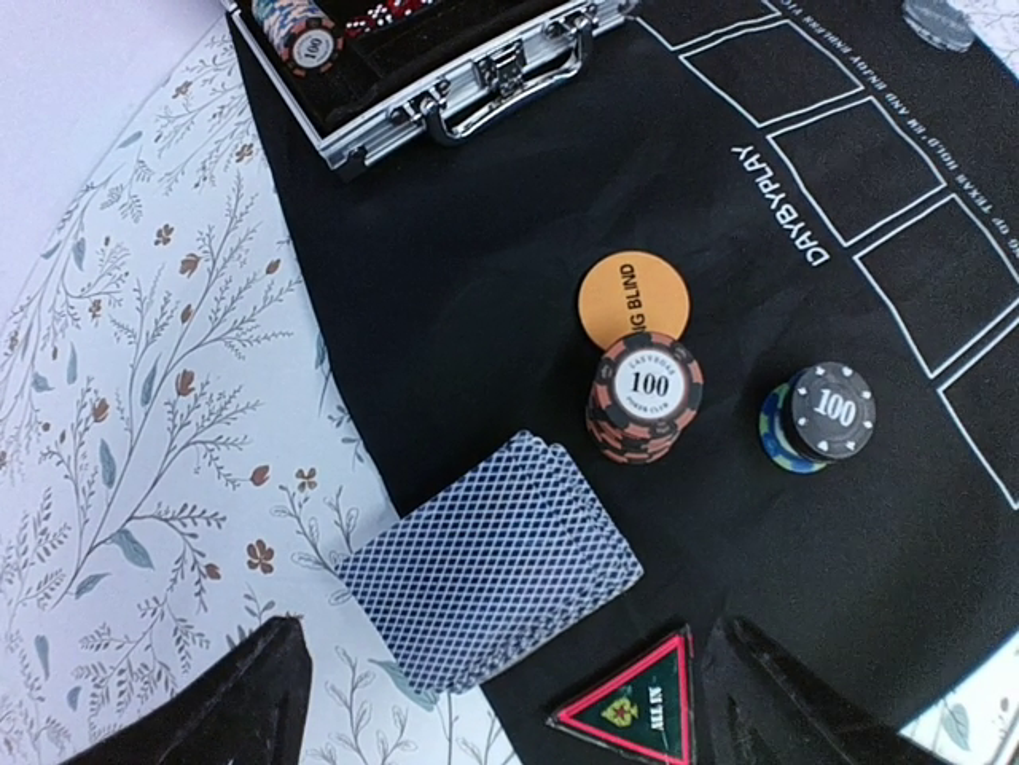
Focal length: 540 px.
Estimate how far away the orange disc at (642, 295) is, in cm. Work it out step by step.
Actual size ≈ 4.9 cm
Endpoints: (578, 304), (687, 290)
Apparent size = √((687 − 578)² + (304 − 290)²) = 110 px
Depth = focal length × actual size / apparent size = 540 × 4.9 / 110 = 24.1 cm
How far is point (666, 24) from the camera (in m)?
0.28
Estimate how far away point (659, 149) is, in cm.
25.1
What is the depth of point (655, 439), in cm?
19.0
